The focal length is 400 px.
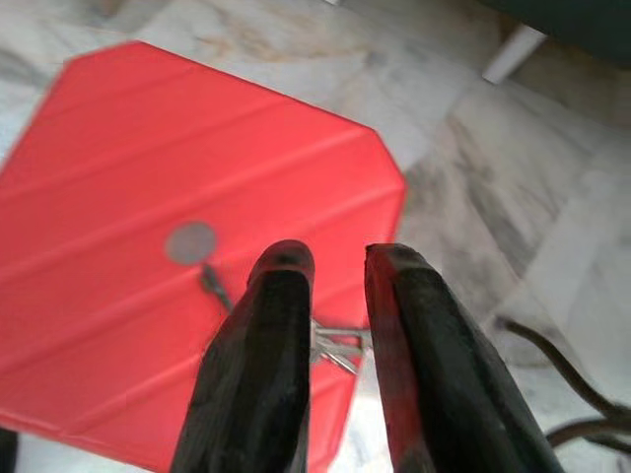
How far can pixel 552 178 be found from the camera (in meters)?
0.855

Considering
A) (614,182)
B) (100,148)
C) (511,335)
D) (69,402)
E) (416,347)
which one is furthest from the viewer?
(614,182)

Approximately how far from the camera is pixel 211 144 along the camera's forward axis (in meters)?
0.286

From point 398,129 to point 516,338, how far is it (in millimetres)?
471

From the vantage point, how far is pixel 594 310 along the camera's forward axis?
31.57 inches

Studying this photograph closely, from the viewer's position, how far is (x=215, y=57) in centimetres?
81.2

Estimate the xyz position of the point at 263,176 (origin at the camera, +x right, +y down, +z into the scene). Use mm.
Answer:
(-38, -40, 285)

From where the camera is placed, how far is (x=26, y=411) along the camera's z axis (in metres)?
0.225

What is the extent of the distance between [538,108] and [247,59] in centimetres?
65.1

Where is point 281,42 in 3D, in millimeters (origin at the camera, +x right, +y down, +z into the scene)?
(-75, -403, 837)

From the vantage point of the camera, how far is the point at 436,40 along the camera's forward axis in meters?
0.890

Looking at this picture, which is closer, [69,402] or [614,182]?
[69,402]

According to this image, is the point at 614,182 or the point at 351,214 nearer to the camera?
the point at 351,214

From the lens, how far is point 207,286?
255 mm

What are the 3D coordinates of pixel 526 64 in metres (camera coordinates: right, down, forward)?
(0.486, -0.391, 0.915)

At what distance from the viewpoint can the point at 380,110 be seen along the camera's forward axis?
2.719 ft

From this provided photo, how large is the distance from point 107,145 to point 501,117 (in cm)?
83.4

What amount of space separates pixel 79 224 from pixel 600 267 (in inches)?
37.03

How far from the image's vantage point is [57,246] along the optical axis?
9.90 inches

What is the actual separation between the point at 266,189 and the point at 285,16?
72.0 cm

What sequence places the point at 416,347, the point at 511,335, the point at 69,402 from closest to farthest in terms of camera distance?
the point at 416,347, the point at 69,402, the point at 511,335

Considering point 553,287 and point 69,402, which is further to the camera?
point 553,287

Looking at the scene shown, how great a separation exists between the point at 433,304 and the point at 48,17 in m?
1.029
